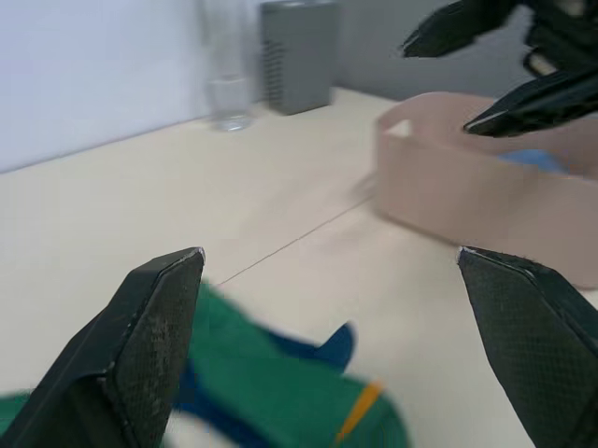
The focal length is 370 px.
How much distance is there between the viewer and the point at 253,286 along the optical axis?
12.34 inches

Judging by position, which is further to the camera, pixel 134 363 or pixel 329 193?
pixel 329 193

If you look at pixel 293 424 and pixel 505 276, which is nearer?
pixel 505 276

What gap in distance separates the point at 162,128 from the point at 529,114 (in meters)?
0.589

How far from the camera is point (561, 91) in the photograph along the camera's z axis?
0.161m

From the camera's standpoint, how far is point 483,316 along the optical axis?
0.088m

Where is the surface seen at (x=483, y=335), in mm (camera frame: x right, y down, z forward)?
(44, 27, 88)

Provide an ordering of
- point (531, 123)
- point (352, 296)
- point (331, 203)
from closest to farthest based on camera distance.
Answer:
point (531, 123) → point (352, 296) → point (331, 203)

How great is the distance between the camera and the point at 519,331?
0.241 ft

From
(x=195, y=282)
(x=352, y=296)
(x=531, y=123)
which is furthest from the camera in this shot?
(x=352, y=296)

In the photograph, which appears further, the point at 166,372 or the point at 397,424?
the point at 397,424

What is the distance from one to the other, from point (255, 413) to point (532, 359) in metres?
0.161

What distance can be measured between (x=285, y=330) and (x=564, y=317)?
0.227 m

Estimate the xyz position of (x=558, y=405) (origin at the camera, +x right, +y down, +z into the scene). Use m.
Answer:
(0.044, 0.032, 0.063)

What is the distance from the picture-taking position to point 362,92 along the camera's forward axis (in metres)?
0.809

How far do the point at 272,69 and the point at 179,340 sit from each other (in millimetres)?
640

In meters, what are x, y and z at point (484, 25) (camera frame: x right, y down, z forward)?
(0.111, -0.118, 0.221)

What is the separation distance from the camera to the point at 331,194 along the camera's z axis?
0.442 metres

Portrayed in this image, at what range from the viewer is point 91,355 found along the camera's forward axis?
57 millimetres

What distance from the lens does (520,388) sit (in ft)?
0.240

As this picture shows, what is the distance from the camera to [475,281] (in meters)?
0.091

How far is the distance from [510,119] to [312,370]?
0.525 ft
